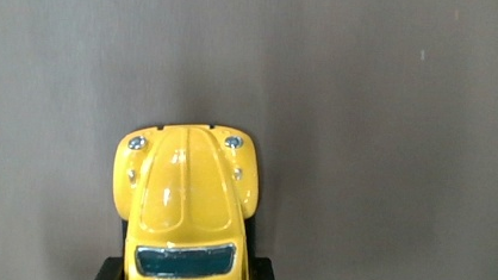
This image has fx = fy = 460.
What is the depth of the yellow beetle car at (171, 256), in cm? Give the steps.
Actual size ≈ 3.7 cm
Endpoints: (124, 256), (247, 256)
Apparent size = 247 − 124 = 123 px
Depth = focal length × actual size ÷ apparent size = 460 × 3.7 ÷ 123 = 13.8 cm
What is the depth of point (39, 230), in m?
0.164
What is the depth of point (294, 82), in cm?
16.3
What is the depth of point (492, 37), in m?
0.164
